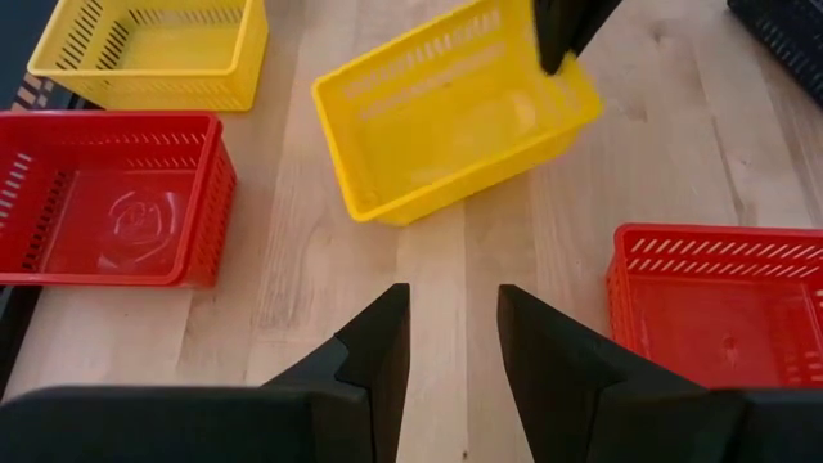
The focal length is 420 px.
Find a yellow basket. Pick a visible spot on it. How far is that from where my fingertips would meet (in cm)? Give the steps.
Where the fingertips would meet: pixel (453, 308), depth ≈ 11.0 cm
Yellow basket: pixel (444, 109), depth ≈ 29.5 cm
Ahead = object depth − fingertip depth = 29.5 − 11.0 = 18.5 cm
Right of the fingertips ≈ 1.1 cm
Down from the fingertips ≈ -10.8 cm
Straight-line distance = √(ahead² + right² + down²) = √(18.5² + 1.1² + (-10.8)²) = 21.4 cm
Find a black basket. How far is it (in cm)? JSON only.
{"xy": [785, 21], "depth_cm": 30.6}
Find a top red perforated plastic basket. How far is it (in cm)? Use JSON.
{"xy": [118, 180], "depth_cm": 30.8}
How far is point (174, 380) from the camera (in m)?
0.264
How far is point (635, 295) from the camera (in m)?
0.266
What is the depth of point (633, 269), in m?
0.262
